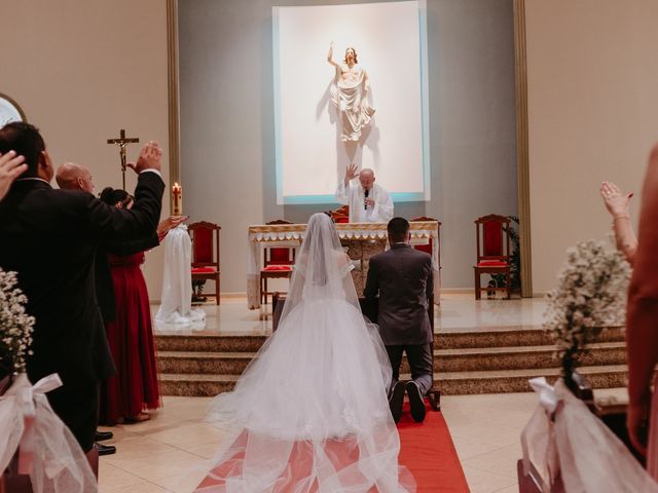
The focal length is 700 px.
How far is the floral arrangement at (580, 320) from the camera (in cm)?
185.4
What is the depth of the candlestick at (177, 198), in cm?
687.5
